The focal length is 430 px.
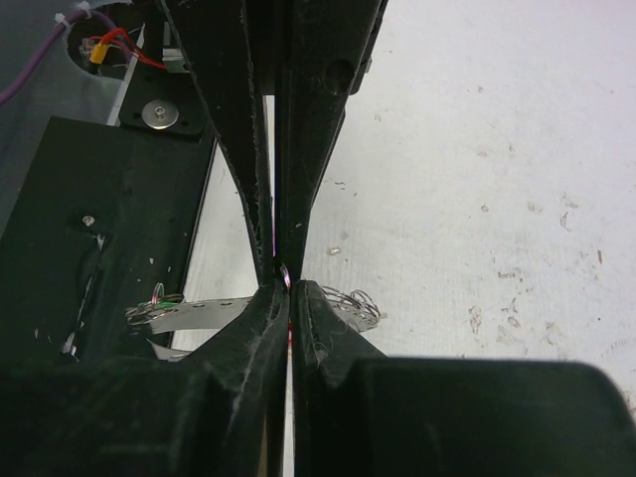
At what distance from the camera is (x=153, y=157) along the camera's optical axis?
348 millimetres

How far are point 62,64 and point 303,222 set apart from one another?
1.152 feet

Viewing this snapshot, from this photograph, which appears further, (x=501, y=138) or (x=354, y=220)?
(x=501, y=138)

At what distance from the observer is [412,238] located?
0.363 metres

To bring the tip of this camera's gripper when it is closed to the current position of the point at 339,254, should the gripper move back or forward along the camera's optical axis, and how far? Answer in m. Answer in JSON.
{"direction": "forward", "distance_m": 0.197}

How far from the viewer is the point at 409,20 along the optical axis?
463 mm

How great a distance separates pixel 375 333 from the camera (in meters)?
0.327

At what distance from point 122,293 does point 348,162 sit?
0.696 feet

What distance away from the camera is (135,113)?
14.00 inches

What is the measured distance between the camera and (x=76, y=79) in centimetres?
36.3

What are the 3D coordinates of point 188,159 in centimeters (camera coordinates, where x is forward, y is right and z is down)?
(35.3, -10.7, -6.5)

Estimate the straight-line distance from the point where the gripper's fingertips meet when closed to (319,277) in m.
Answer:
0.187

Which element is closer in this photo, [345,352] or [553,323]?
[345,352]

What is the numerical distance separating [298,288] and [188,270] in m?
0.207

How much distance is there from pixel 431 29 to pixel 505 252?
0.254m

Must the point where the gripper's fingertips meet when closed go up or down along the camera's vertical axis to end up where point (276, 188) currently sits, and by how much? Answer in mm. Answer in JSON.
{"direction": "up", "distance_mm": 33}

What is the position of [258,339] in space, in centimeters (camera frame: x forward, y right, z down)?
(9.1, -1.3, 2.1)

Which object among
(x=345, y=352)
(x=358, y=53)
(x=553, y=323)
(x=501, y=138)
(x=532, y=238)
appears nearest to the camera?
(x=345, y=352)

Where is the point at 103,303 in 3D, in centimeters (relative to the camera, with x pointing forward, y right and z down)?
(29.9, -15.2, 4.6)

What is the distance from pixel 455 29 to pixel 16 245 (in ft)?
1.524

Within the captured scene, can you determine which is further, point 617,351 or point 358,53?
point 617,351

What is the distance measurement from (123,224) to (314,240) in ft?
0.485

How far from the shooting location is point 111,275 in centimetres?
30.7

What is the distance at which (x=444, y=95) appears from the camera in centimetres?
42.9

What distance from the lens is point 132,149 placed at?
0.346m

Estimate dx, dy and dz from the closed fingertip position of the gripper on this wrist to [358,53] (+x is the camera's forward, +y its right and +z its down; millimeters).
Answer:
(-40, 20, -64)

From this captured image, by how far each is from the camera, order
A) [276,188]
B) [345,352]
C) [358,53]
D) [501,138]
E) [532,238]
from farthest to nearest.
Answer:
1. [501,138]
2. [532,238]
3. [276,188]
4. [358,53]
5. [345,352]
